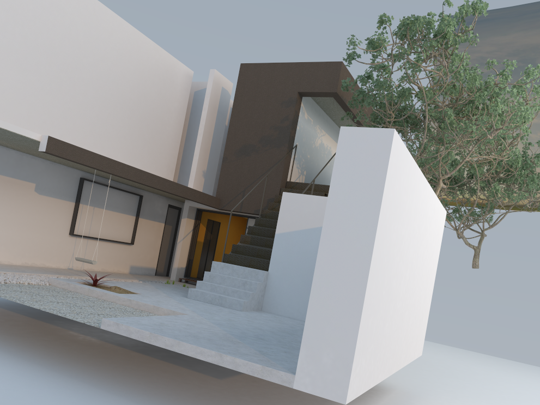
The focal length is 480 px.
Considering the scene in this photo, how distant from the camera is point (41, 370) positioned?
5330mm

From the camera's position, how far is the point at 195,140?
14.2m

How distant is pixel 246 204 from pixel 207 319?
558cm

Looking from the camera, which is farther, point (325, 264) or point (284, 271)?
point (284, 271)

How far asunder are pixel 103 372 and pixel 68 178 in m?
5.86

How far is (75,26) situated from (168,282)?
19.2 feet

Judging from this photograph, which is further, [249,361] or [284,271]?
[284,271]

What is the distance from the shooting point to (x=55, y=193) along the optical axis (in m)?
10.2

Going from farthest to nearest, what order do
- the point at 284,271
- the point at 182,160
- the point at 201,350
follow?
1. the point at 182,160
2. the point at 284,271
3. the point at 201,350

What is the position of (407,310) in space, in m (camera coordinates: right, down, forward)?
(1.72, 1.35, 5.89)

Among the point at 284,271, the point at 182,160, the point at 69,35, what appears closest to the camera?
the point at 284,271

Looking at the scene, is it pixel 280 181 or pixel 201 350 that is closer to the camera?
pixel 201 350

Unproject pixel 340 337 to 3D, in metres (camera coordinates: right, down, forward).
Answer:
(0.60, 1.15, 4.00)

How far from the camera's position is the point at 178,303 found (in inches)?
298

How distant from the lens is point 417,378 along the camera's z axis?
8877 mm

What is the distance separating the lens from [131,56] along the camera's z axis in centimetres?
1174

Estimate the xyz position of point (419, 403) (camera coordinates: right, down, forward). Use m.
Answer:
(2.24, 3.00, 6.95)

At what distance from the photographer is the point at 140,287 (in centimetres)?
896

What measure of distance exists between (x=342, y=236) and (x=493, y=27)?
21.5 m

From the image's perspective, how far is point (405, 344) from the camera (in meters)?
6.05

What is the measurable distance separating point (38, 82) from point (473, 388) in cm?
1025

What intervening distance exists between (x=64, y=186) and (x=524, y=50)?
19341 millimetres

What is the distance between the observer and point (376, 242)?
13.4ft
